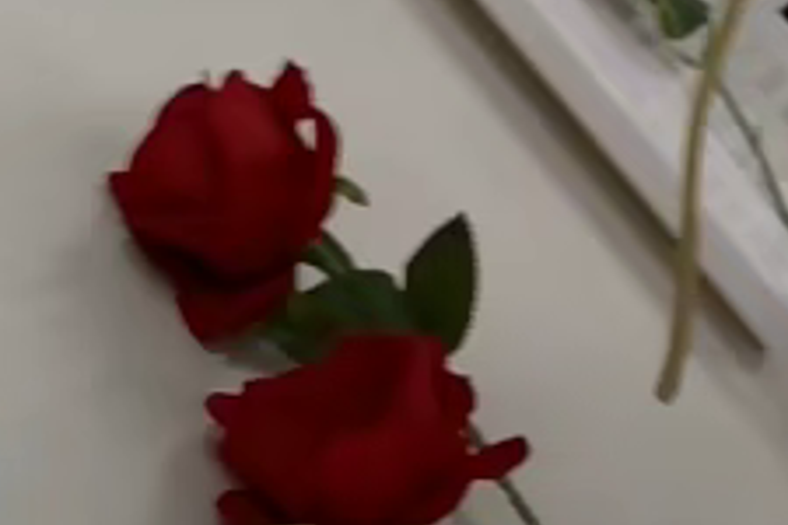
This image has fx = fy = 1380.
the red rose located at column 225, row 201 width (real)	7.7 centimeters
